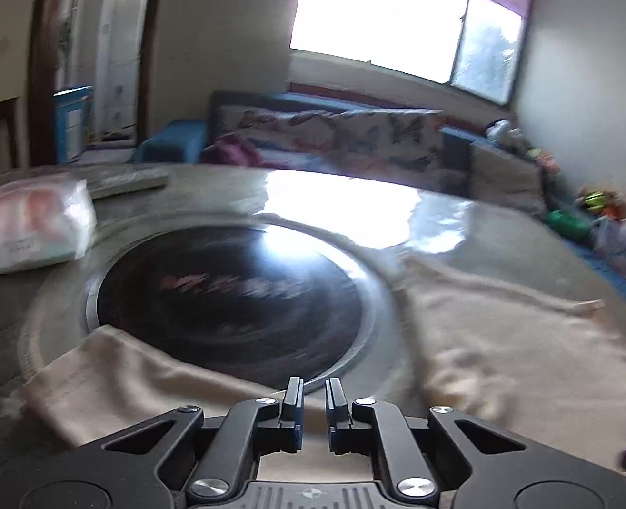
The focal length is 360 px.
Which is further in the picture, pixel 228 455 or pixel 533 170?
pixel 533 170

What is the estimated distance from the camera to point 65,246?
0.841 ft

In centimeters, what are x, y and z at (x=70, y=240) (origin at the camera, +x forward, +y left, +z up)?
(25.8, 21.2, 1.9)

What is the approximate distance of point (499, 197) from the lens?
1.964m

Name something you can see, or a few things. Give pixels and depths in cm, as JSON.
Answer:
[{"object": "sleeve", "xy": [121, 375], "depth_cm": 18.0}]

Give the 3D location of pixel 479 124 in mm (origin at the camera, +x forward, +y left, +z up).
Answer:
(2574, -1363, 1115)

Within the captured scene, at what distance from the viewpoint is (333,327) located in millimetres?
262

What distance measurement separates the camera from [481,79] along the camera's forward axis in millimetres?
2659

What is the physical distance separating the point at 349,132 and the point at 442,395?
1.779 metres

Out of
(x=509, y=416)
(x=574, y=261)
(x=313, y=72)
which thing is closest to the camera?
(x=509, y=416)

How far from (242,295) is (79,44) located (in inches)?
169.25

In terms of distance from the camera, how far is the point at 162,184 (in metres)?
0.458

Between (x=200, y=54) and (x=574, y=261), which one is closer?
(x=574, y=261)

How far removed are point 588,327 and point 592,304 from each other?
0.169 feet

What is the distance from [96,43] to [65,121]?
140.2 centimetres

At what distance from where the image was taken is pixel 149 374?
0.601ft

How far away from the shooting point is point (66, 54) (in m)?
2.559

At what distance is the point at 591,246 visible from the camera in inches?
66.65
